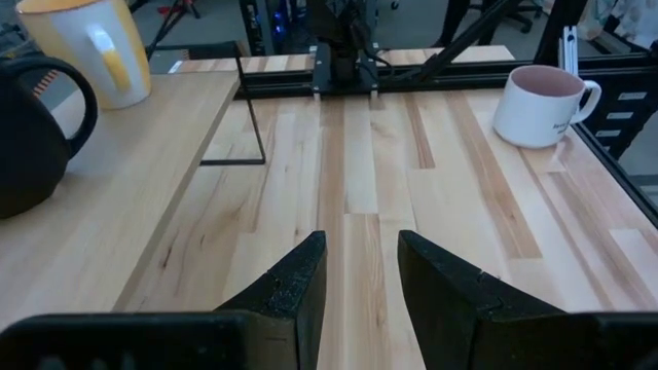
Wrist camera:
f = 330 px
To face the handle at [28, 63] head-on, the hand should translate 229 mm left and 59 mm up.
In the gripper's forward direction, the gap from the tips to the handle at [28, 63] measures 155 mm.
